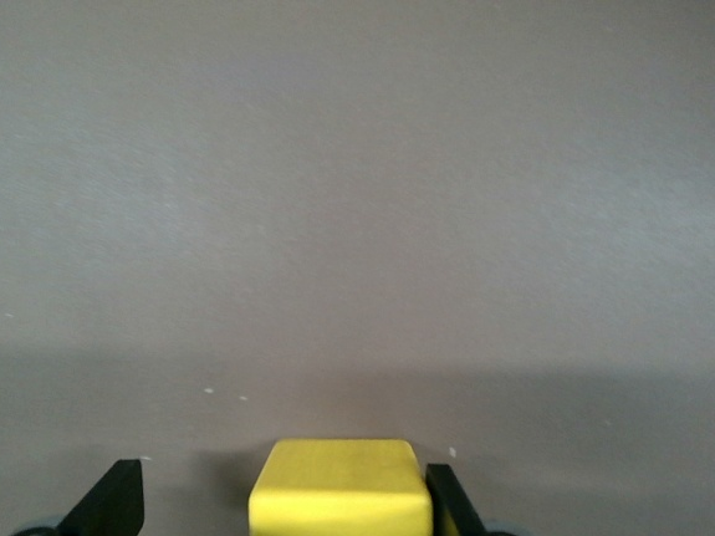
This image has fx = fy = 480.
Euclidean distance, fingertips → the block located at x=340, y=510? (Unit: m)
0.043 m

